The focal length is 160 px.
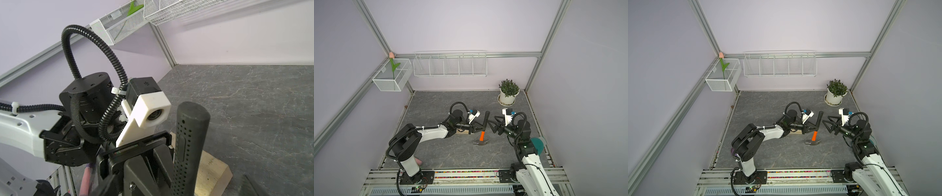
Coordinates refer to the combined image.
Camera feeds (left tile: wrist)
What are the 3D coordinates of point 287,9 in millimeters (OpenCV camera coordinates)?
(385, -244, 418)

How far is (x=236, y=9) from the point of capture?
0.527 metres

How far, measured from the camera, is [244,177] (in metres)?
0.091

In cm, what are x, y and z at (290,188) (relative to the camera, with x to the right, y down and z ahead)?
(23.9, 15.1, 25.8)

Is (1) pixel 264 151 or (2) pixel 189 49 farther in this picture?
(2) pixel 189 49

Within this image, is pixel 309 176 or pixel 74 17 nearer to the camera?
pixel 309 176

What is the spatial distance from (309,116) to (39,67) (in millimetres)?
878

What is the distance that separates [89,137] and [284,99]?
1.514 ft

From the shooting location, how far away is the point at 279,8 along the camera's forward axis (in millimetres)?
433

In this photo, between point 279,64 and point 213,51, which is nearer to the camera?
point 279,64

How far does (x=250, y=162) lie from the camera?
1.074ft

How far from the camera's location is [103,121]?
0.197 metres

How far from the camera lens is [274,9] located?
44.4cm

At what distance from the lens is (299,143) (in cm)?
29.8

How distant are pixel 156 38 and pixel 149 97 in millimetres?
858

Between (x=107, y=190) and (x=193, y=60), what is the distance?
847mm

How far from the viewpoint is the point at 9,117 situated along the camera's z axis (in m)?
0.273
